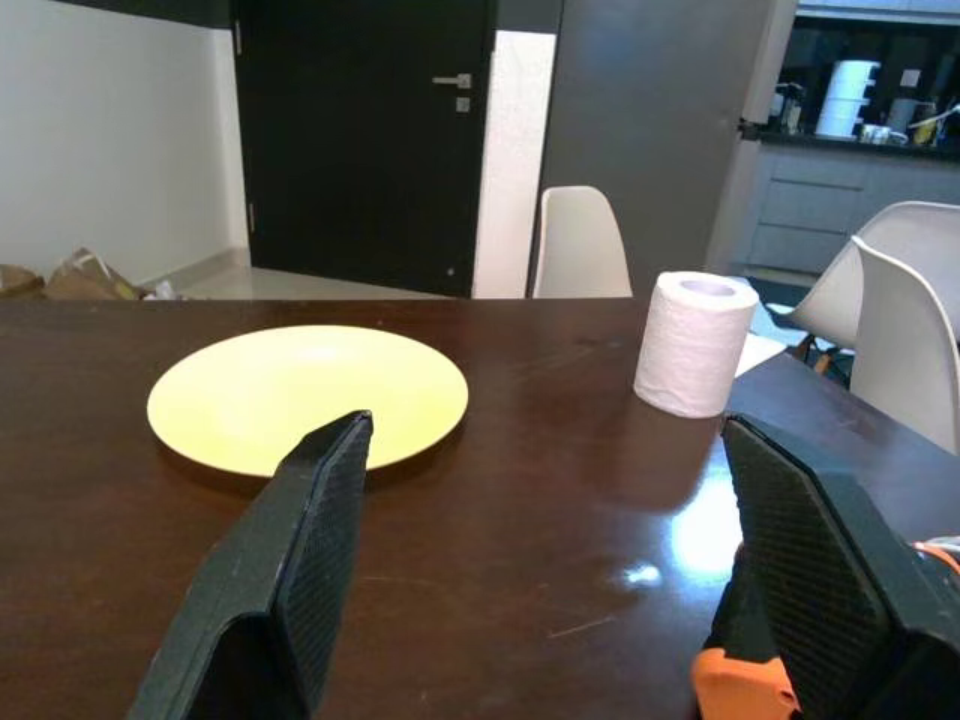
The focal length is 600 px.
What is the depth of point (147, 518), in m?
0.318
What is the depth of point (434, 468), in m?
0.377
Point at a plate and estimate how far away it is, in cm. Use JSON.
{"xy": [234, 405], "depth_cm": 42.0}
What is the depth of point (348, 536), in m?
0.091
